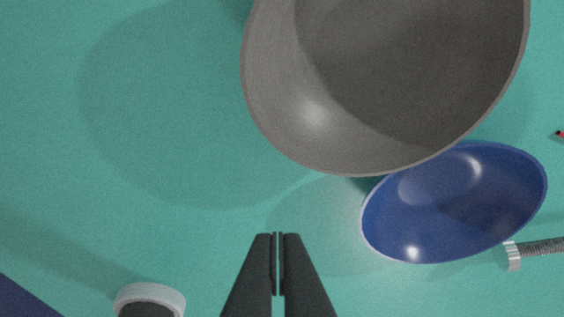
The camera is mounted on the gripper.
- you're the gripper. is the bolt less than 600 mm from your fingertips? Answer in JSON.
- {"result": true}
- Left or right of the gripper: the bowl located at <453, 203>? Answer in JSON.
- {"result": "right"}
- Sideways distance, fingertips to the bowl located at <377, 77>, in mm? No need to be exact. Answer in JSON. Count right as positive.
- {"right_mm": 73}
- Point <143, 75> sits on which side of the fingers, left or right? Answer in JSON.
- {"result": "left"}
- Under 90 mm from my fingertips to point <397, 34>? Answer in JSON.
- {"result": false}
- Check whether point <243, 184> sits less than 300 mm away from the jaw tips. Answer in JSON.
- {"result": true}
